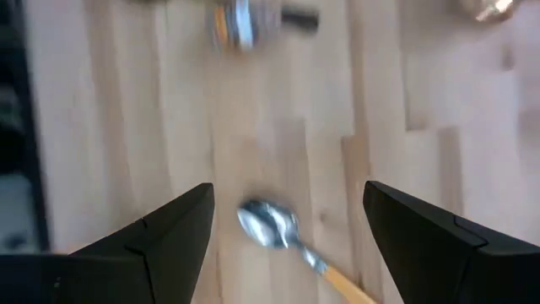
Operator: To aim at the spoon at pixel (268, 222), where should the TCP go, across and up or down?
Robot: left: 1.1 centimetres and down: 8.9 centimetres
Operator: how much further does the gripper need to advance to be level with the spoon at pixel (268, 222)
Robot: 10.8 centimetres
